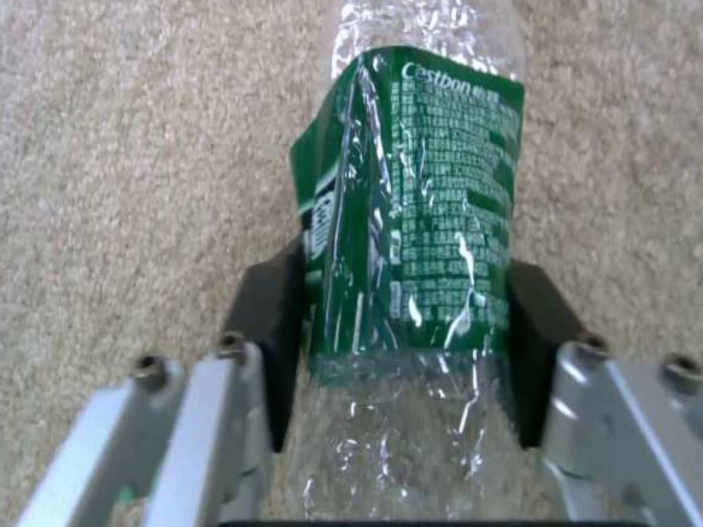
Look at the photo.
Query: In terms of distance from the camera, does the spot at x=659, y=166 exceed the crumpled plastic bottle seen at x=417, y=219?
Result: yes
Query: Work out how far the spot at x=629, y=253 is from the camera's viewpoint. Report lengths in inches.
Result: 5.1 inches
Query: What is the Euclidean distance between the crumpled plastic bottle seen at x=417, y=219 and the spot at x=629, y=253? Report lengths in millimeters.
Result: 87 millimeters
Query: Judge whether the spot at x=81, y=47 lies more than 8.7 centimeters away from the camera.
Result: yes
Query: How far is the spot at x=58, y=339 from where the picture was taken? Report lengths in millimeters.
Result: 158 millimeters
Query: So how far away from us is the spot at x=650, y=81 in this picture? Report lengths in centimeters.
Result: 14.2 centimeters
